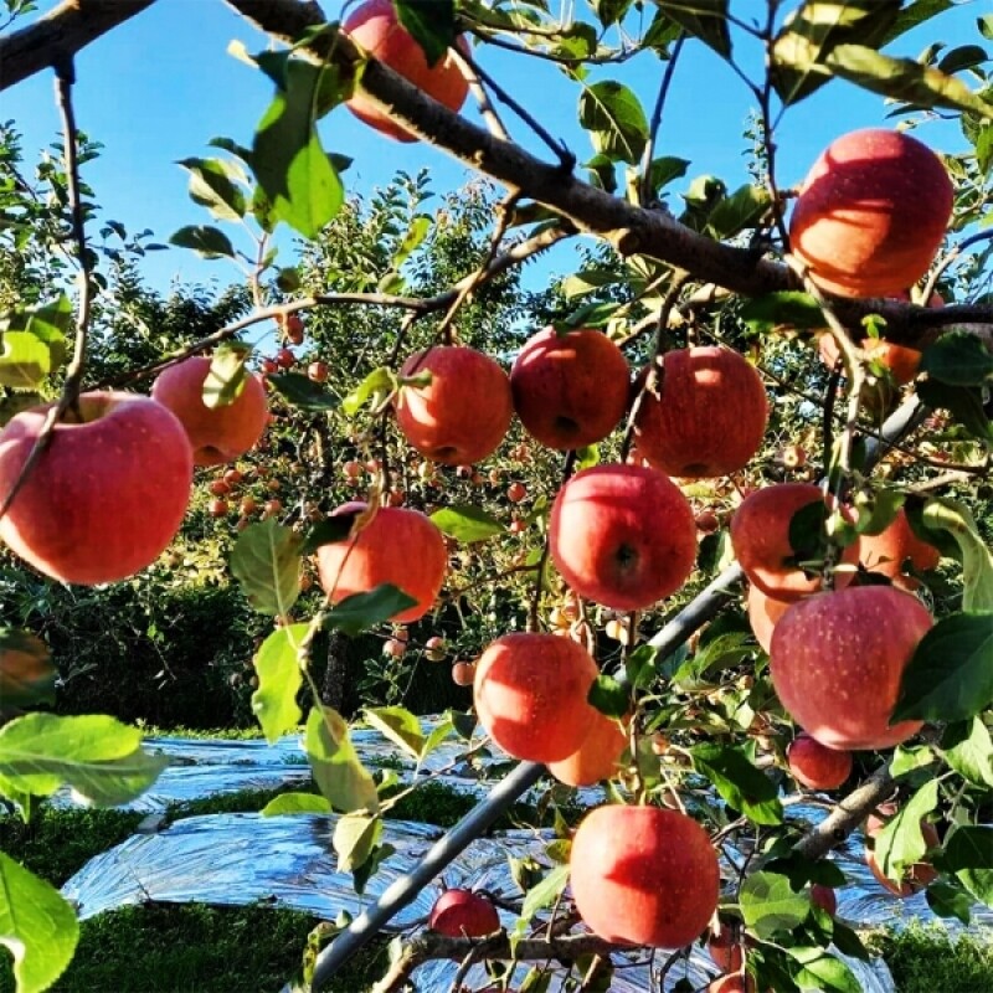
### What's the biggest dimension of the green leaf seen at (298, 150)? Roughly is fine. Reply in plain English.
The longest visible dimension of the green leaf seen at (298, 150) is 8 cm.

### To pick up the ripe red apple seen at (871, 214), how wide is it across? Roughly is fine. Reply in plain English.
A gripper closing on the ripe red apple seen at (871, 214) needs an opening of about 9 cm.

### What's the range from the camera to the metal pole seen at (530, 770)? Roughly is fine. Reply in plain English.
From the lens, the metal pole seen at (530, 770) is about 119 cm away.

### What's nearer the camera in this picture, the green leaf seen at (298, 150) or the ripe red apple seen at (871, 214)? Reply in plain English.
Of the green leaf seen at (298, 150) and the ripe red apple seen at (871, 214), the shallower in depth is the green leaf.

